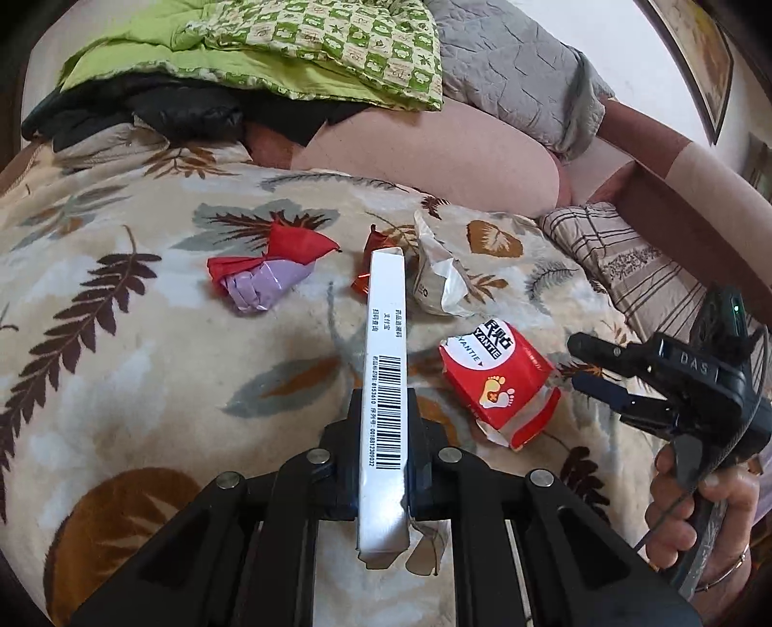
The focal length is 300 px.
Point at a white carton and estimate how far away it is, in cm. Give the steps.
Pixel: (384, 386)
Opposite edges: (361, 408), (407, 408)
Size in pixels = 407 - 361 = 46 px
True size ≈ 1.4 cm
Depth = focal length * true size / size in pixels = 300 * 1.4 / 46 = 9.1 cm
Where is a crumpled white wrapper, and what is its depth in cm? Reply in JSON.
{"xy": [437, 280], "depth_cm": 22.0}
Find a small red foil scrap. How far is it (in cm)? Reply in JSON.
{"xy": [374, 241], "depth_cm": 23.3}
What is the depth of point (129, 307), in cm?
14.3
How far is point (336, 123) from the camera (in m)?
0.400
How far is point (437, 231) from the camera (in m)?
0.374
